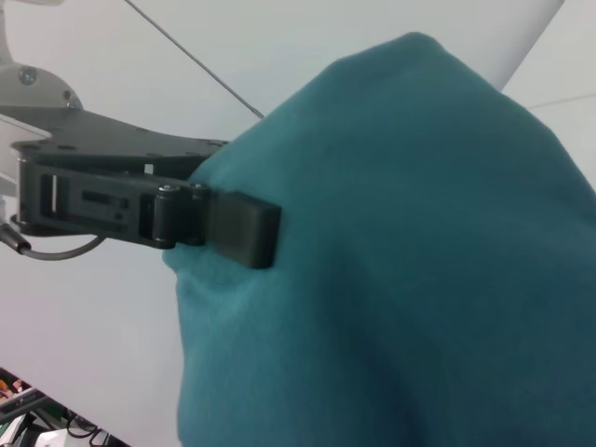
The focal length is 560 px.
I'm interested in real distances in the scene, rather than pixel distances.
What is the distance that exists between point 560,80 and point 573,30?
9.9 cm

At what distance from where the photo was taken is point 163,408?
699 mm

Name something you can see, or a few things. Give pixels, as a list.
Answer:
- teal cloth (420, 279)

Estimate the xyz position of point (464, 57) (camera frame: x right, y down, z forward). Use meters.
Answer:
(0.211, -0.221, 0.743)

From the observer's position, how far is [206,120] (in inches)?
26.51

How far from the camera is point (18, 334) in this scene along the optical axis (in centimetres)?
65.1

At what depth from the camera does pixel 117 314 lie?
0.673m

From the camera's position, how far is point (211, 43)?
2.179ft

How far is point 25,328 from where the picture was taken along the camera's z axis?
652mm

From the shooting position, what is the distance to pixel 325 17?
693mm

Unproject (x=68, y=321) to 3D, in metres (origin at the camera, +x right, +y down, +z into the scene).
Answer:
(-0.273, 0.112, 0.662)

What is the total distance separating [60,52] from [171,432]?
46.7 centimetres

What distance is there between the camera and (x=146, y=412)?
69.4 cm

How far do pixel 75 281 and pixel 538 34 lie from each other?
668mm
